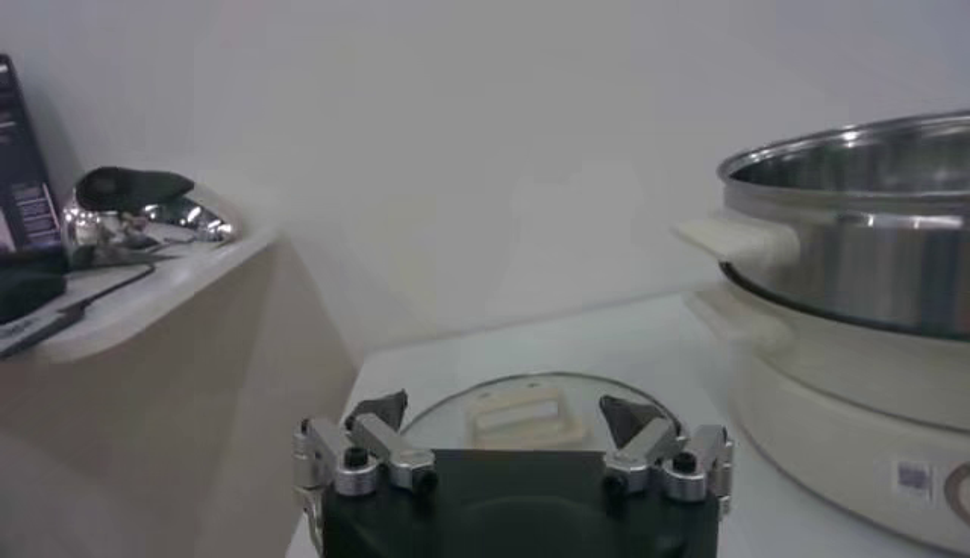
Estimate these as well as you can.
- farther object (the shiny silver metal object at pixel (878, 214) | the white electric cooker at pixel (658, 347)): The white electric cooker.
